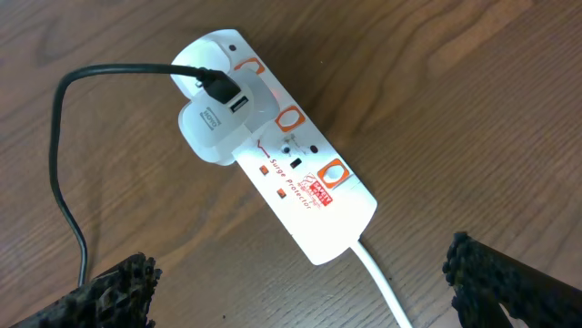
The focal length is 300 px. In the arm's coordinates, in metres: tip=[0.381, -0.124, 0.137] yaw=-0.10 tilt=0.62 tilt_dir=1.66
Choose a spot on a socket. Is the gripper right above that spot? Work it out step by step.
Socket: at (292, 173)
Spot straight below the gripper: (311, 241)
Offset right in the image ≈ -0.014 m
Offset up in the image ≈ 0.049 m
Image right, in the arm's axes = (cos(yaw), sin(yaw)) = (cos(-0.10), sin(-0.10)) = (0.995, -0.100)
Image up, in the arm's axes = (-sin(yaw), cos(yaw)) = (0.100, 0.995)
Move = offset right × image right + offset up × image up = -0.014 × (0.995, -0.100) + 0.049 × (0.100, 0.995) = (-0.009, 0.050) m
New position = tip + move = (0.381, -0.124) + (-0.009, 0.050) = (0.372, -0.074) m
Distance to move = √((-0.009)² + 0.050²) = 0.051 m
Lined up (within 0.02 m)? 0.051 ≥ 0.02, so no
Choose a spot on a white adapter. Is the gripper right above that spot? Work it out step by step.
White adapter: at (215, 123)
Spot straight below the gripper: (311, 241)
Offset right in the image ≈ -0.061 m
Offset up in the image ≈ 0.079 m
Image right, in the arm's axes = (cos(yaw), sin(yaw)) = (cos(-0.10), sin(-0.10)) = (0.995, -0.100)
Image up, in the arm's axes = (-sin(yaw), cos(yaw)) = (0.100, 0.995)
Move = offset right × image right + offset up × image up = -0.061 × (0.995, -0.100) + 0.079 × (0.100, 0.995) = (-0.053, 0.085) m
New position = tip + move = (0.381, -0.124) + (-0.053, 0.085) = (0.328, -0.039) m
Distance to move = √((-0.053)² + 0.085²) = 0.100 m
Lined up (within 0.02 m)? 0.100 ≥ 0.02, so no
